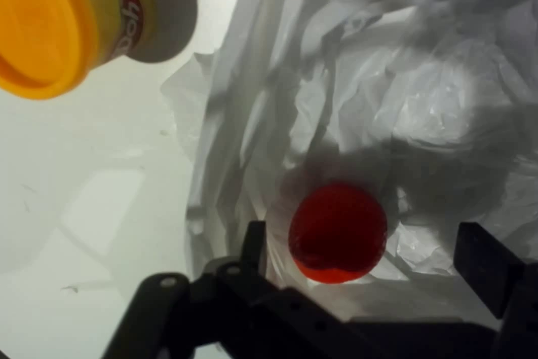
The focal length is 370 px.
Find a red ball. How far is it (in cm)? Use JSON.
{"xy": [337, 231], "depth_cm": 14.9}
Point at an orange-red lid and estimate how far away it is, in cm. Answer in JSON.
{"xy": [31, 36], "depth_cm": 12.0}
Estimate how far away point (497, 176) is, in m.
0.155
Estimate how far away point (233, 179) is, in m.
0.168
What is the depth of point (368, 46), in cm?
13.7
